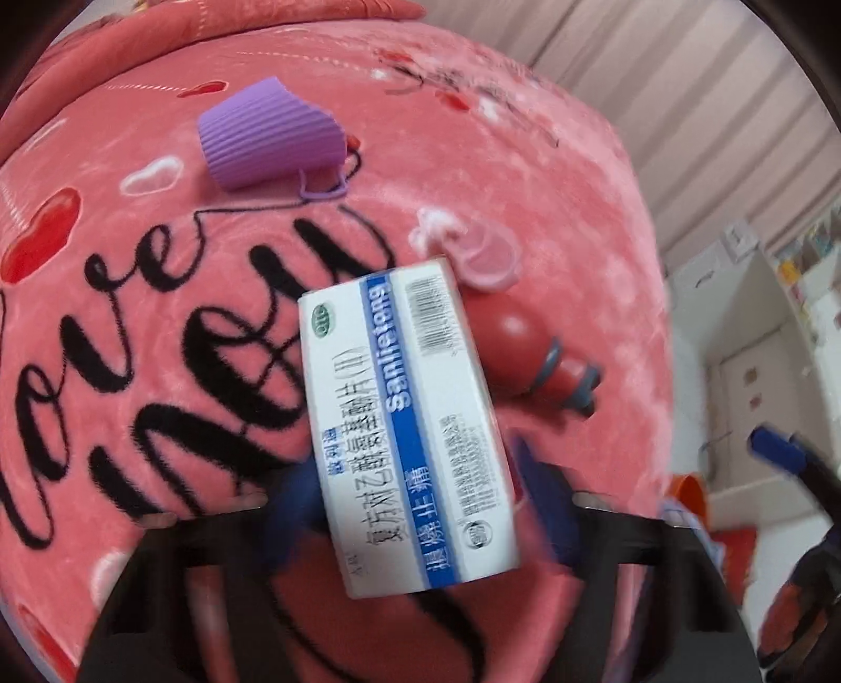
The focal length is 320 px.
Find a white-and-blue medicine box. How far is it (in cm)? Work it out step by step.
Position in the image: (404, 425)
Endpoints: (314, 453), (493, 411)
Span in the image = √((493 - 314)² + (453 - 411)²) = 184 px
True span ≈ 5.9 cm
Depth = focal length · true span / span in the image = 320 · 5.9 / 184 = 10.3 cm
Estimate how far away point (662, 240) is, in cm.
139.1
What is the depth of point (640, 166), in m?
1.149
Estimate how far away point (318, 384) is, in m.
0.104
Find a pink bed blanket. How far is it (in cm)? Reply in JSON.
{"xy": [552, 221], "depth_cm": 22.6}
